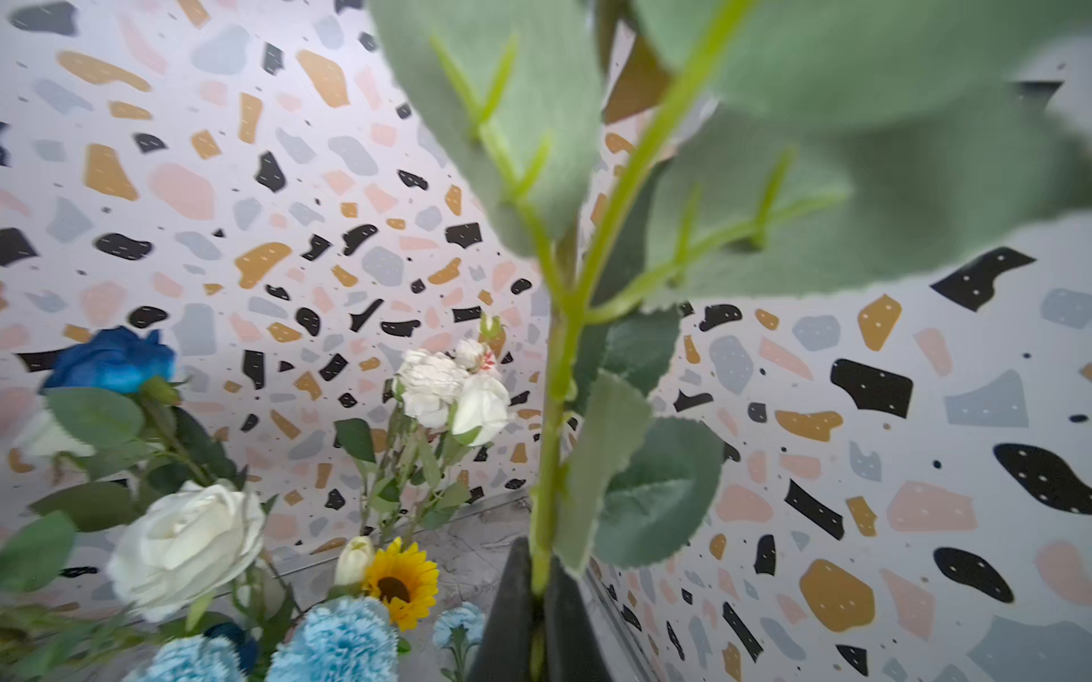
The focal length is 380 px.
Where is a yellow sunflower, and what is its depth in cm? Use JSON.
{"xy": [400, 578], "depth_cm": 34.9}
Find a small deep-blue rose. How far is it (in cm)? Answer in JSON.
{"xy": [111, 363], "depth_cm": 26.0}
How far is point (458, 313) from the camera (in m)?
0.64
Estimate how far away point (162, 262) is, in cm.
46.1
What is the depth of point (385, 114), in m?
0.50
